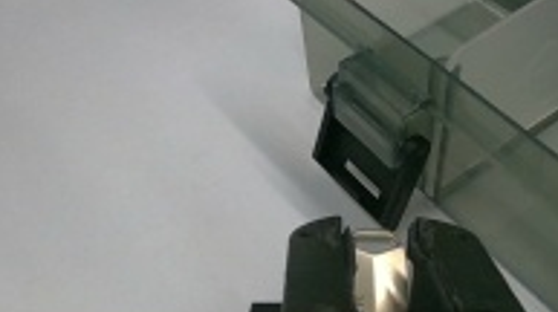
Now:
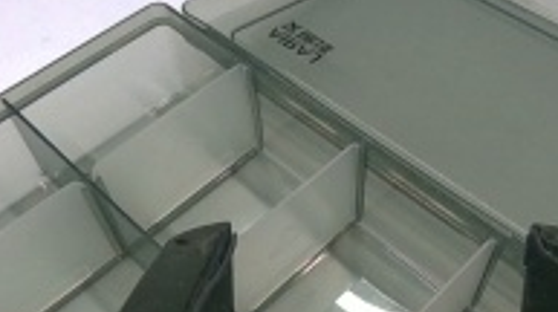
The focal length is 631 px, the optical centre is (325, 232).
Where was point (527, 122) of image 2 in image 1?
out of view
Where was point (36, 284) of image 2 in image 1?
[544, 83]
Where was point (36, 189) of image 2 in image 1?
[466, 4]
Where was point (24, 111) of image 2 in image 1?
out of view
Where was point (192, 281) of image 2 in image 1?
on the gripper
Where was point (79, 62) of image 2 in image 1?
out of view
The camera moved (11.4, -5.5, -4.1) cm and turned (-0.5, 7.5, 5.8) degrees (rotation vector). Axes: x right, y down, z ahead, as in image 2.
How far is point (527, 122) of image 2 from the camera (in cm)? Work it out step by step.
In image 1: out of view, so can't triangulate
Depth ≈ 23.9 cm
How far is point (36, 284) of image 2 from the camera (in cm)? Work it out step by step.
In image 1: (544, 83)
Lens distortion: small
Corrected for the turn = (544, 83) rotated by (0.5, -7.5, -5.8) degrees = (440, 66)
Parallax in x = 440 − 36 = 404 px
Pixels from centre = 440 − 325 = 115 px
Depth = (focal length × move right − pixels from centre × move ahead) ÷ parallax = (631 × 11.4 − 115 × (-4.1)) ÷ 404 = (7193.4 − (-471.5)) ÷ 404 = 7664.9 ÷ 404 = 19.0 cm
